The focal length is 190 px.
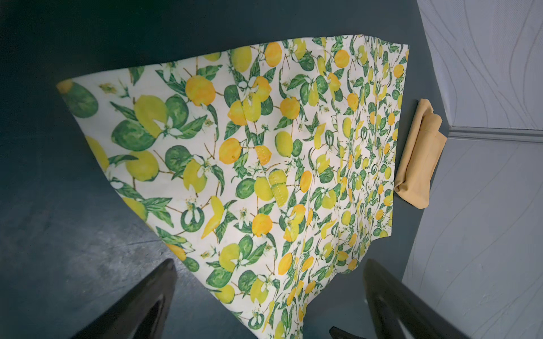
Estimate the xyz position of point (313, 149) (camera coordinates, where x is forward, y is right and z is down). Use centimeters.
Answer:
(20.8, 4.8, -1.7)

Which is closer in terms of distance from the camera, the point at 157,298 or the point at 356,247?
the point at 157,298

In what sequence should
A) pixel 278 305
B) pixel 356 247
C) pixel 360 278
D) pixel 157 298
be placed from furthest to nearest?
1. pixel 360 278
2. pixel 356 247
3. pixel 278 305
4. pixel 157 298

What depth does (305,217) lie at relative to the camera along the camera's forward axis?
0.728 feet

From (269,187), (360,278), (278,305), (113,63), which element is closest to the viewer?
(113,63)

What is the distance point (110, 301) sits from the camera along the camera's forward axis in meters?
0.146

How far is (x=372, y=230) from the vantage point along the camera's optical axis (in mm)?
372

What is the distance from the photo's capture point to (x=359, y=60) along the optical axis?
25.6 centimetres

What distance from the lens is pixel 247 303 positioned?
0.577 feet

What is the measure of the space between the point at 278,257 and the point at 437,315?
148 mm

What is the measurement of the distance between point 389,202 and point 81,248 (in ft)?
1.506

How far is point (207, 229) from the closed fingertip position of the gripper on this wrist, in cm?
6.7

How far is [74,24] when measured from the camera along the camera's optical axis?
111 millimetres

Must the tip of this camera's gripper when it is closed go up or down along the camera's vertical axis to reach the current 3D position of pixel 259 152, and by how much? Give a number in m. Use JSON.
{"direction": "up", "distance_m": 0.062}

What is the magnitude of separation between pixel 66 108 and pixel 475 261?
900 mm

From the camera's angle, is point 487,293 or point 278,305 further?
point 487,293

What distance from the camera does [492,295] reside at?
51.9 centimetres

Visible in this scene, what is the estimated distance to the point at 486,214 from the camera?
1.857 feet

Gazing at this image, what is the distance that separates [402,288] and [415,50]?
0.479m

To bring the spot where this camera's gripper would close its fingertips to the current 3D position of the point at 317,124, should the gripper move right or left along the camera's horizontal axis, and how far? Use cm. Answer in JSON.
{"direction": "right", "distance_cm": 5.3}

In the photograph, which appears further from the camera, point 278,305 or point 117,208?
point 278,305

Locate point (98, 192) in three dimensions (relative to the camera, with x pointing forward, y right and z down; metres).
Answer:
(0.131, -0.117, 0.017)

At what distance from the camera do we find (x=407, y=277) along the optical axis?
64.5 centimetres

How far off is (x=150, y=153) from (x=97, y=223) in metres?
0.067

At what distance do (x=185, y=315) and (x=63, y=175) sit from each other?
15.5cm

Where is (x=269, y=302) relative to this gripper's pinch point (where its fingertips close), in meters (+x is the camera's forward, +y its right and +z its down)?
(0.102, 0.001, 0.081)

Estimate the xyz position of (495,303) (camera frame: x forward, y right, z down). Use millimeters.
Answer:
(513, 610, 347)
